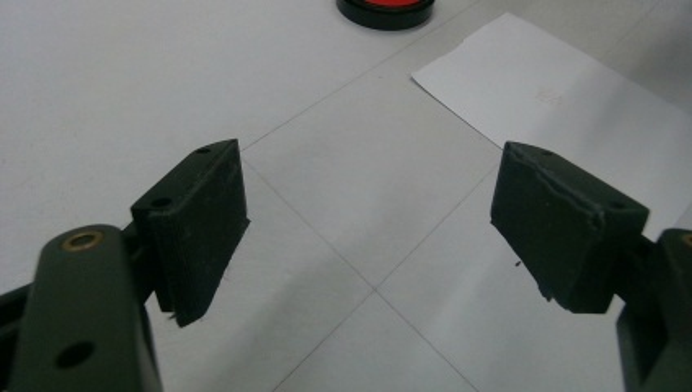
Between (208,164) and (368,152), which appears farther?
(368,152)

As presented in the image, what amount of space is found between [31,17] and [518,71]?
0.304 m

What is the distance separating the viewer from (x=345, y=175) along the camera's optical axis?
17.0 centimetres

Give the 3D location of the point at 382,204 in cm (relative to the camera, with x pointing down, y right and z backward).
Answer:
(0.4, 1.7, -16.2)

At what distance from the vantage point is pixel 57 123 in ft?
0.580

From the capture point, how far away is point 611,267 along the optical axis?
0.067 meters

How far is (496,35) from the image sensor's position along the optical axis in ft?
0.774

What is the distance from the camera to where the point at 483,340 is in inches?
5.23

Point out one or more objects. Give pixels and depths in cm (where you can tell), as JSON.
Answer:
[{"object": "red disc", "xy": [385, 7]}, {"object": "paper sheet", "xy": [563, 90], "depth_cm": 21.0}]

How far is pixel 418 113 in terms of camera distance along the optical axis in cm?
19.4

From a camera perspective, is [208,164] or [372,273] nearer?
[208,164]

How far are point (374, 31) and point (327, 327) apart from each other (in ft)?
0.612

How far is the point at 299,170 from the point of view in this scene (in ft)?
0.556

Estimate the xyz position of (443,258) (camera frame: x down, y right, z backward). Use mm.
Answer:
(26, 41, -149)

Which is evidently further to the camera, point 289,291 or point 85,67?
point 85,67

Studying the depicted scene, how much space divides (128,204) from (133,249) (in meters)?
0.098

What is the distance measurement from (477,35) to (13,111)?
270 millimetres

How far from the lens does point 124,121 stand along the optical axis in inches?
7.08
